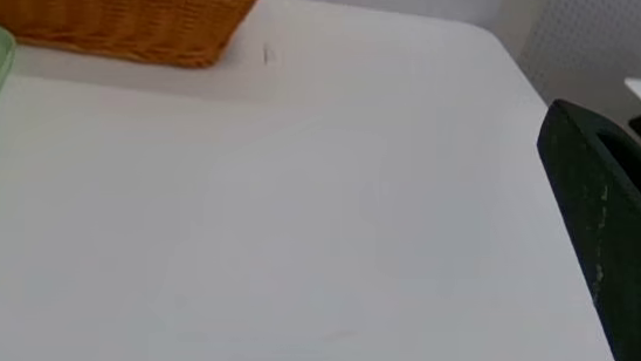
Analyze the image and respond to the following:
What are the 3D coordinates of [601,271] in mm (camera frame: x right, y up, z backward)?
(39, -13, -118)

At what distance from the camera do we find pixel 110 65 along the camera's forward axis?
1.730 feet

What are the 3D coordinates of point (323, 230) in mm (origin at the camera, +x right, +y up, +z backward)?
(0, -27, -431)

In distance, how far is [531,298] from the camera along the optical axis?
0.428 m

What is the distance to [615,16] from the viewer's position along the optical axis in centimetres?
168.9

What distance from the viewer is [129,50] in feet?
1.734

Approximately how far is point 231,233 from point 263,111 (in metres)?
0.138

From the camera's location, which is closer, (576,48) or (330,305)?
(330,305)

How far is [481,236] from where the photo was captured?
1.526 feet

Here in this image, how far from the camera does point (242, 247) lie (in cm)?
39.8

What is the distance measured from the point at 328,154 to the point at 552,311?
0.161m

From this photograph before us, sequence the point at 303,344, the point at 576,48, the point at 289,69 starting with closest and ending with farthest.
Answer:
the point at 303,344 → the point at 289,69 → the point at 576,48

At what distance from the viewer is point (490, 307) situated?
1.350ft

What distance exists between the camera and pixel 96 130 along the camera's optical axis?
17.84 inches

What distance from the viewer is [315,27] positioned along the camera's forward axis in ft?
2.171

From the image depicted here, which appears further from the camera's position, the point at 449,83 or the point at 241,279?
the point at 449,83

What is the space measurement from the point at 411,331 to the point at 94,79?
27.1cm

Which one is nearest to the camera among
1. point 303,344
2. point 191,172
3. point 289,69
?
point 303,344

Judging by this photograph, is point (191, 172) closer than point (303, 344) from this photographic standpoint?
No

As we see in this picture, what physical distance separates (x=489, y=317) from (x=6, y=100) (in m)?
0.310

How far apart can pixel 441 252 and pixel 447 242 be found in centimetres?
1.0

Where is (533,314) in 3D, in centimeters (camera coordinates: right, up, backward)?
(10.6, -6.8, -41.5)

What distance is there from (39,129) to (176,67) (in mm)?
134
